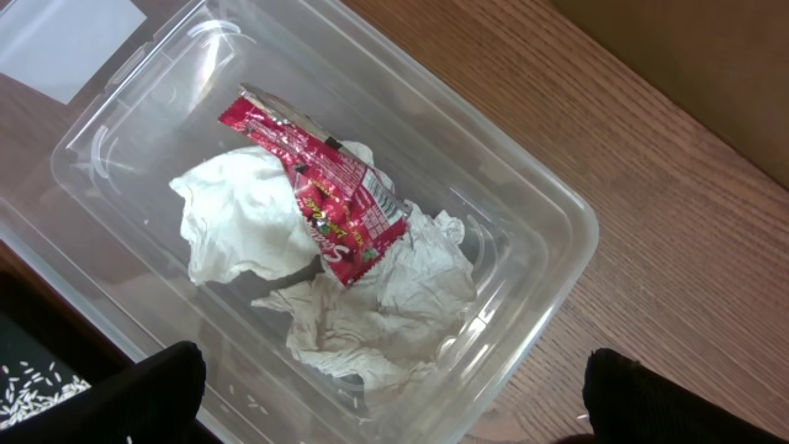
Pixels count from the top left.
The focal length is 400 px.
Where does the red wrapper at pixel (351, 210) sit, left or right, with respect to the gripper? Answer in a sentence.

To reach the red wrapper at pixel (351, 210), the hand has to go left.

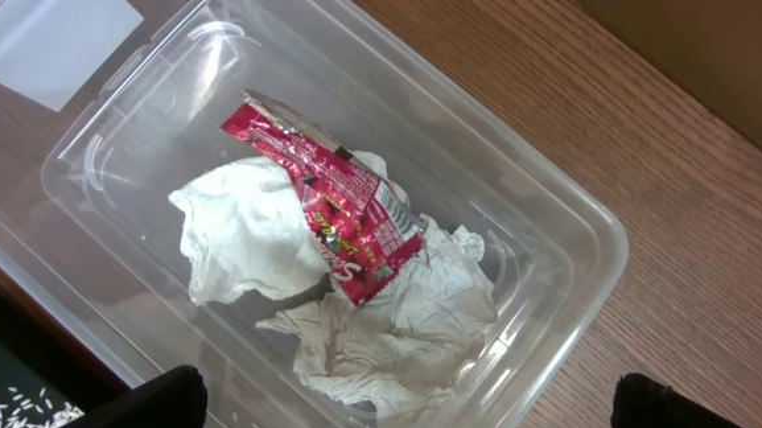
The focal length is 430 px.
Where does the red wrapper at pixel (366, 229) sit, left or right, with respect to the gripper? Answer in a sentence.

To reach the red wrapper at pixel (366, 229), the hand has to go left.

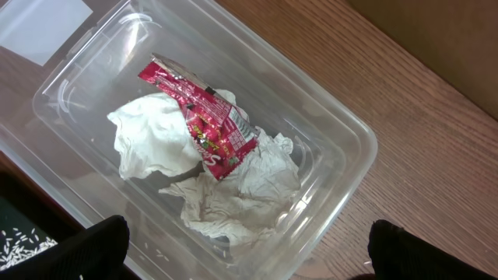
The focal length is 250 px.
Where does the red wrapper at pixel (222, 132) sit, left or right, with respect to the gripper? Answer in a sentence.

To reach the red wrapper at pixel (222, 132), the hand has to go left.

